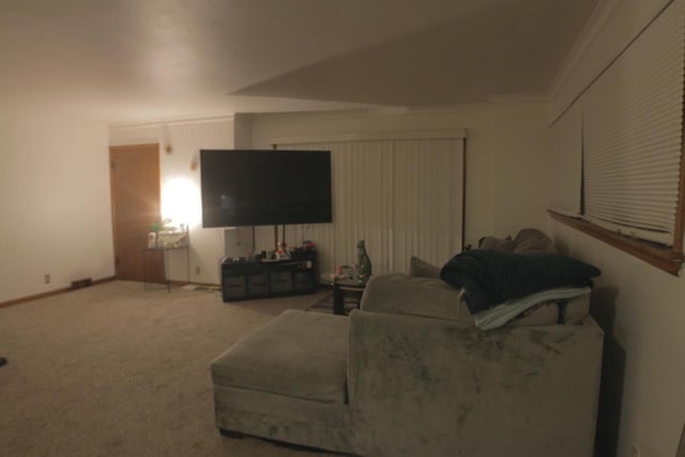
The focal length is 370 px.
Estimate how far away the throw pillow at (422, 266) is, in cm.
210.2
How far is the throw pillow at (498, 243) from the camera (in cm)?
322.7
